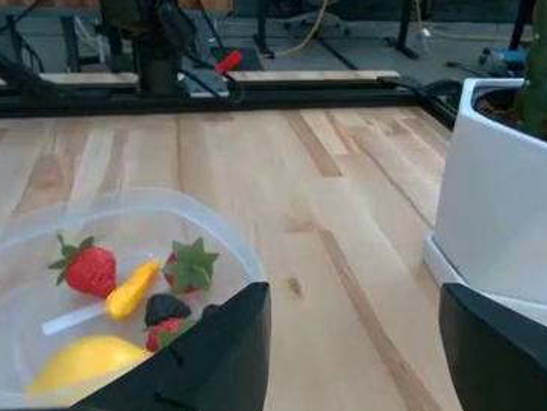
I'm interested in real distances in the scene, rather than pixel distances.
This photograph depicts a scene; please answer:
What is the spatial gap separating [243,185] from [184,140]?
0.413 feet

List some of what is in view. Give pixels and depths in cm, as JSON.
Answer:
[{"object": "yellow lemon", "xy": [91, 358], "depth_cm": 24.2}, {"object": "dark berry", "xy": [164, 310], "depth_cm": 30.1}]

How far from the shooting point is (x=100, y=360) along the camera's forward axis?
0.790 ft

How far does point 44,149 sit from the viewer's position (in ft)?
1.790

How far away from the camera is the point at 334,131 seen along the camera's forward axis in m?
0.613

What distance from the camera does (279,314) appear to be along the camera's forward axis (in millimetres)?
335

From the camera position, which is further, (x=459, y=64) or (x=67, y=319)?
(x=459, y=64)

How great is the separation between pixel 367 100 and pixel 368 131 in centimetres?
9.7

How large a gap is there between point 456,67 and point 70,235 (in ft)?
11.846

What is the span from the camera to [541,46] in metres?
0.273

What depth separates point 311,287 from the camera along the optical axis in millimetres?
359

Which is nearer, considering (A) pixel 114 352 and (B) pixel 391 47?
(A) pixel 114 352

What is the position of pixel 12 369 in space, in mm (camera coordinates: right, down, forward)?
(-146, 92, 290)

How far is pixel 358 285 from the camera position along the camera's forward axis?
36.1 centimetres

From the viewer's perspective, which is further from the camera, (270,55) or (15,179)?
(270,55)

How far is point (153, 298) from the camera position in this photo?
31.2cm

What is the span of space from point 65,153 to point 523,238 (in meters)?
0.449

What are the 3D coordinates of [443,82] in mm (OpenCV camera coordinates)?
(247, -178, 701)
